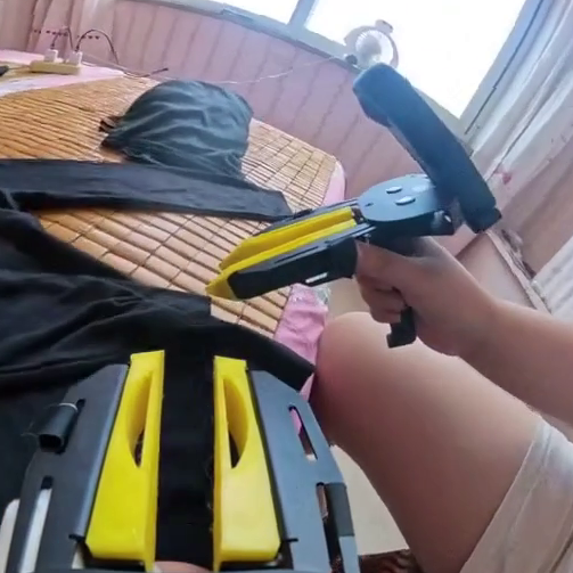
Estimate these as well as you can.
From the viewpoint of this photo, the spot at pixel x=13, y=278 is 7in away.
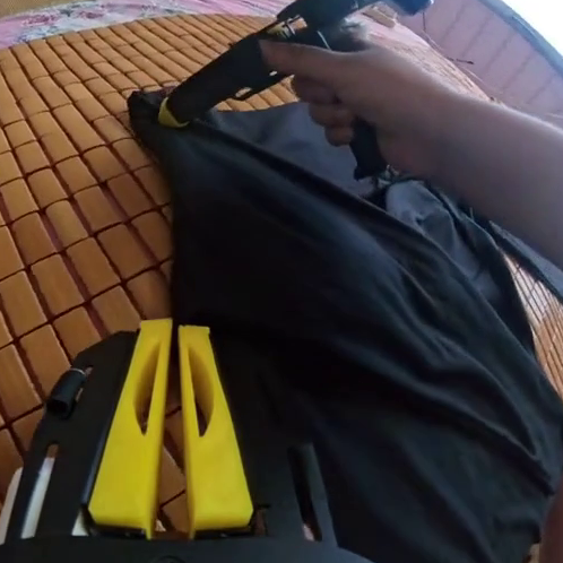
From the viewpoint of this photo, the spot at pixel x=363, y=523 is 6in away.
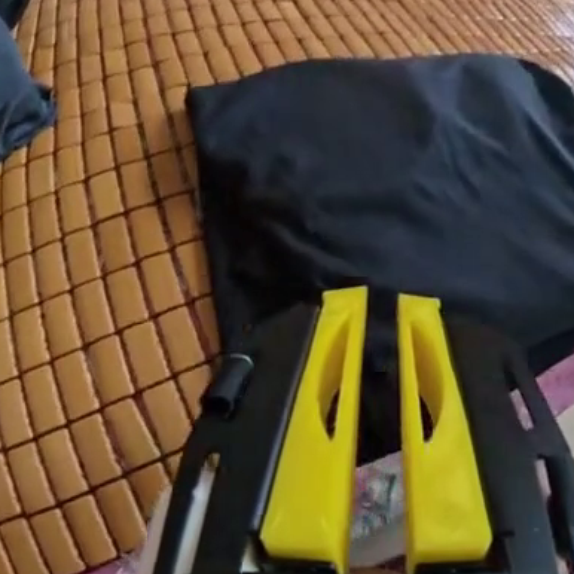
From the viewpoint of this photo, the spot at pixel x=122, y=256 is 10in away.
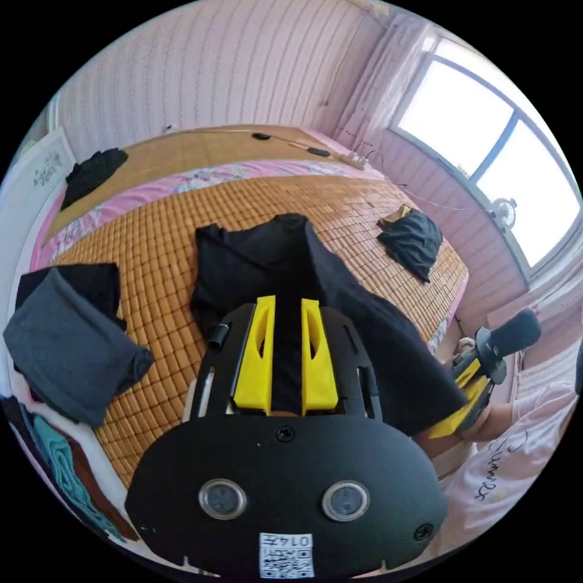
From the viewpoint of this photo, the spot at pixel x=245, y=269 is 13in away.
